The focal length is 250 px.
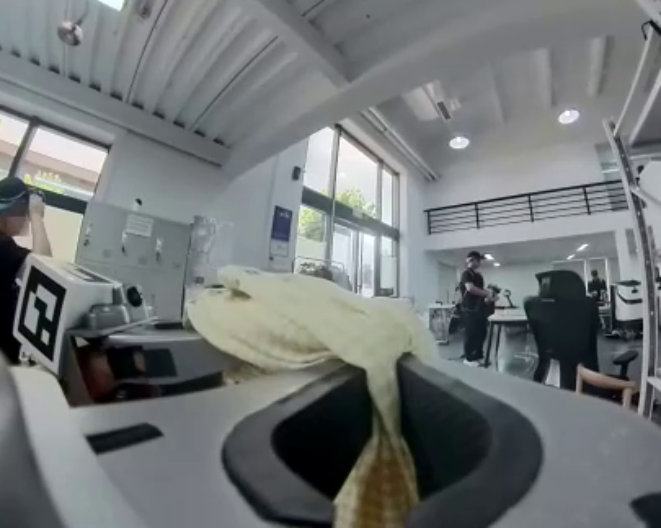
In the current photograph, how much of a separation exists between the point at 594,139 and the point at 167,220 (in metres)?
8.811

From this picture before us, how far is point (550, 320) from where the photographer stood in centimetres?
104.5

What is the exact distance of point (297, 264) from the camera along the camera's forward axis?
12.589ft

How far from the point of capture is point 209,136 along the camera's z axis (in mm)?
2540

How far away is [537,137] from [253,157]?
7.192m

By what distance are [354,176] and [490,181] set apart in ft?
12.919

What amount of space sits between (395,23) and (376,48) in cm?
22.6

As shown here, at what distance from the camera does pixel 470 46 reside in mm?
884

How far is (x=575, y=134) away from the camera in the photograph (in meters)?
3.928

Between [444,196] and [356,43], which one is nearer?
[356,43]

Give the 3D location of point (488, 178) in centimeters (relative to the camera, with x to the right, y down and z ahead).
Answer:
(441.1, -239.4, 571.3)

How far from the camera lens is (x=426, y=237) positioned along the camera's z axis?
696.6cm

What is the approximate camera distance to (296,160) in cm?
368.8

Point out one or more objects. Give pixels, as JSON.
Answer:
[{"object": "cloth", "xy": [302, 321]}]

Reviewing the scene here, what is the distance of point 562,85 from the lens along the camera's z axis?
346.7 centimetres

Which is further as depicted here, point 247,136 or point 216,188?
point 216,188

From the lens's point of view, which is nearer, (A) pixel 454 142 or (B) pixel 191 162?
(B) pixel 191 162

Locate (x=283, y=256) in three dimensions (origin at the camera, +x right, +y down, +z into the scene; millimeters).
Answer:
(-664, -98, 3502)
